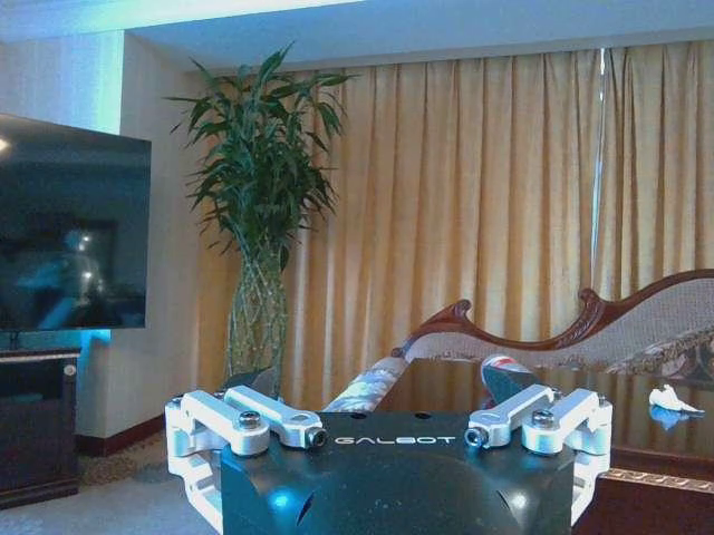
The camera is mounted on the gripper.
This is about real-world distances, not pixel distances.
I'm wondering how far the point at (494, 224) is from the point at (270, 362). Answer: 1.51m.
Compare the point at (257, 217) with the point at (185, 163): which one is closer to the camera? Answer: The point at (257, 217).
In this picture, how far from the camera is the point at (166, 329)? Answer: 2.73m.
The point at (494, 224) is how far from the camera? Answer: 2.60m.
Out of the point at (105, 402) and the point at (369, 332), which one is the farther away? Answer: The point at (369, 332).
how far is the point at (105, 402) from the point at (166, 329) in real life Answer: 0.56m.
